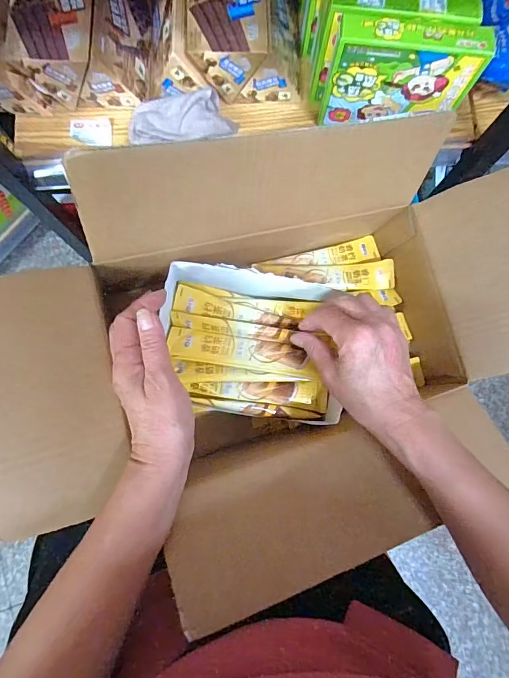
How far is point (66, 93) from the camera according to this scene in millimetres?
540

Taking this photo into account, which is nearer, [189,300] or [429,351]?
[189,300]

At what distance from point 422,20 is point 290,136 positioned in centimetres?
30.0

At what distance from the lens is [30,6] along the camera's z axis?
0.50 metres

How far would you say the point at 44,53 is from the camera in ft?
1.60

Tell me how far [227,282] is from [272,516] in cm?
22.3

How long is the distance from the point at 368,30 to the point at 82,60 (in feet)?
1.13

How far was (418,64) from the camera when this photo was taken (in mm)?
461

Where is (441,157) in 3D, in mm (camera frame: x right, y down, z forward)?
(348, -338, 735)

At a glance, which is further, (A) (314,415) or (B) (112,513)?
(A) (314,415)

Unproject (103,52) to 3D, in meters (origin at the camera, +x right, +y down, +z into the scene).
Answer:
(-0.191, -0.362, 0.499)

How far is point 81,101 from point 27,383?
453mm

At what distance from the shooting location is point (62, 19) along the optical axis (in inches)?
19.54

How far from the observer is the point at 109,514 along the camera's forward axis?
28.3cm

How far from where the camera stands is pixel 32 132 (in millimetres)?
582

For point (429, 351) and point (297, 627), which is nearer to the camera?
point (297, 627)

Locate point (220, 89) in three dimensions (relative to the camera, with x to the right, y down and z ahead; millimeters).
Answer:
(-47, -349, 554)

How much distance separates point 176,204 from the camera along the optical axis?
1.064 feet

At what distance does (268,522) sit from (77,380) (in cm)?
19.6

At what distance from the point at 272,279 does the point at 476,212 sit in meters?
0.22

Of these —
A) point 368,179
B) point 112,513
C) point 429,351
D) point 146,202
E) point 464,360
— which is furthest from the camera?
point 429,351

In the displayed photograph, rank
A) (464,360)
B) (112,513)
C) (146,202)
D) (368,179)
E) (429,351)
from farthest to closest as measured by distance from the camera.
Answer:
(429,351) > (464,360) > (368,179) > (146,202) > (112,513)

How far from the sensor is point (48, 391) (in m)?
0.31
